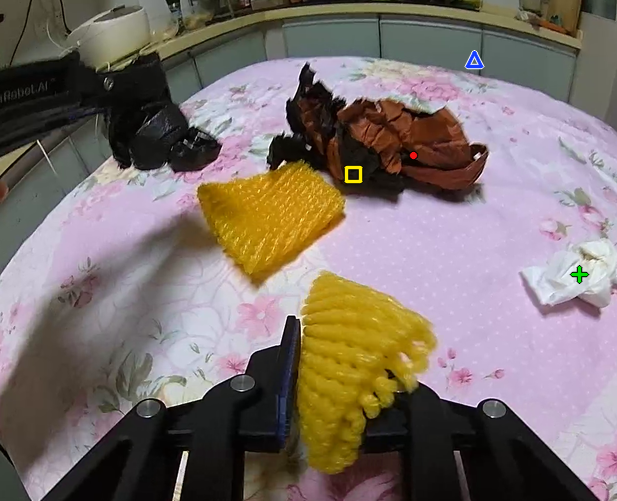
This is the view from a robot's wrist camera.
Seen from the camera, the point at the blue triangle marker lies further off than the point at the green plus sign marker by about 684 mm.
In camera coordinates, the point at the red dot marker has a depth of 178 mm.
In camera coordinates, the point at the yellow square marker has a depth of 190 mm.
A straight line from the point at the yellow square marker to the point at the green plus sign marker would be 150 mm long.
